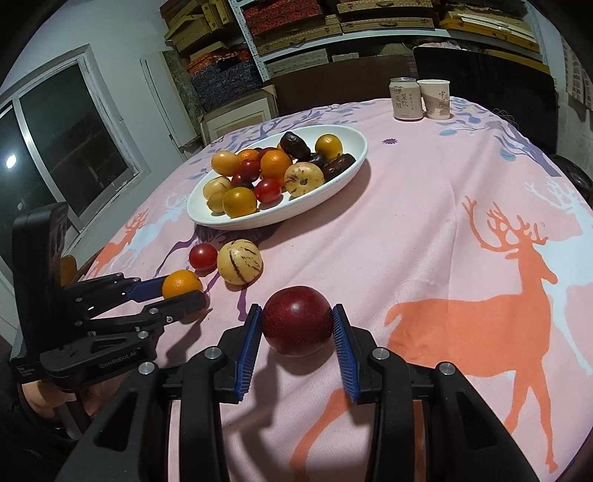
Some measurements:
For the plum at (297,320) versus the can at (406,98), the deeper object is the can.
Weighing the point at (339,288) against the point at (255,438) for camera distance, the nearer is the point at (255,438).
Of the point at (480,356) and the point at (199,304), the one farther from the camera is the point at (199,304).
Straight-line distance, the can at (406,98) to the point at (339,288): 409 mm.
